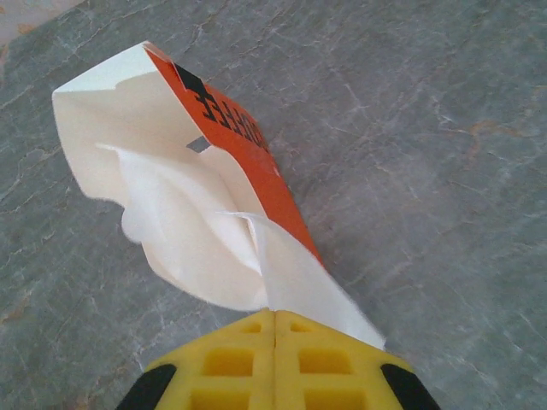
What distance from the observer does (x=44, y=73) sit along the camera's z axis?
310 mm

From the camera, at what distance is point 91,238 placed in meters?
0.276

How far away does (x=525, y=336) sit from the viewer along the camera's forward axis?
0.684 ft

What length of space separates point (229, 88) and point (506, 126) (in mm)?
206

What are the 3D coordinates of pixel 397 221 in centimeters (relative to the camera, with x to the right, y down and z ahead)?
(8.4, 1.4, 23.3)

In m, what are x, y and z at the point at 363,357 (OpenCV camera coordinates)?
(0.017, 0.031, 0.066)

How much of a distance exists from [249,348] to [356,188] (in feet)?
0.612

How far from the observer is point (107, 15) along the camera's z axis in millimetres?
306

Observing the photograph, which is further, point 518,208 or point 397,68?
point 397,68

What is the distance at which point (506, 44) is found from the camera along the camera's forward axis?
0.235 m

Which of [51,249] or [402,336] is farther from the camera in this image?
[51,249]

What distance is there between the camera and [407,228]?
231 millimetres

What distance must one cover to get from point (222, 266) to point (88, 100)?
0.100m

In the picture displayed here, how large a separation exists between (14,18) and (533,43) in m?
0.440

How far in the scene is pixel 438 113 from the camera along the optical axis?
0.780 ft

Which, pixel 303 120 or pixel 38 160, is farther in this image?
pixel 38 160

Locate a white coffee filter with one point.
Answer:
[313,286]

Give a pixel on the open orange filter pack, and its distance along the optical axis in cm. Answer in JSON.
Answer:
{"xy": [231, 128], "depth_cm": 18.3}

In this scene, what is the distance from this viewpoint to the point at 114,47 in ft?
0.982
